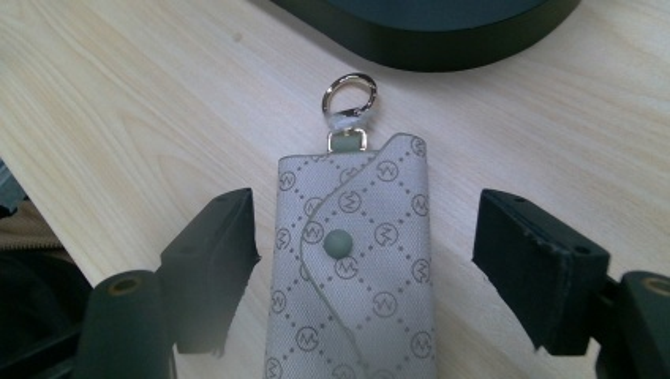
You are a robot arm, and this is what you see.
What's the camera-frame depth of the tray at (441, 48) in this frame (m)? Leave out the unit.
0.149
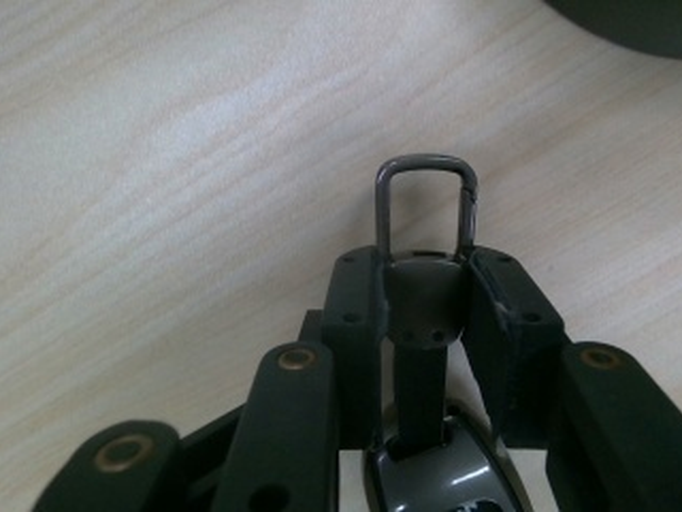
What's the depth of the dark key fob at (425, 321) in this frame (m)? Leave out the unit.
0.090
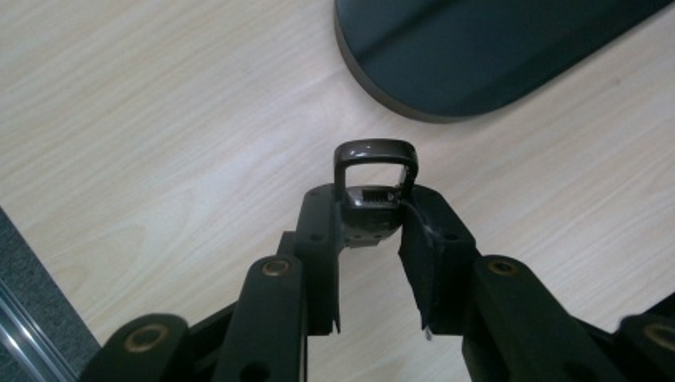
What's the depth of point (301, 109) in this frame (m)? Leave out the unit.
0.237
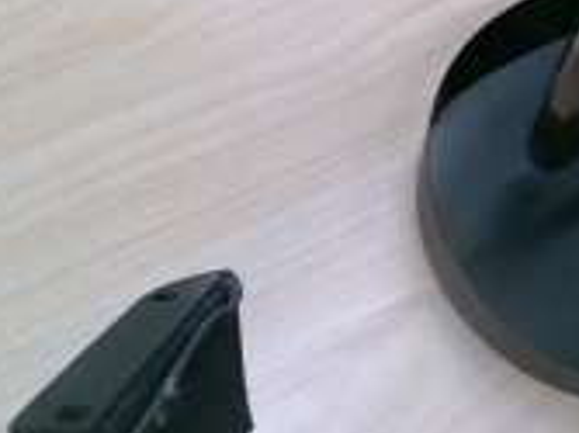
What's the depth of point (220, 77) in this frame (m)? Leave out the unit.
0.294
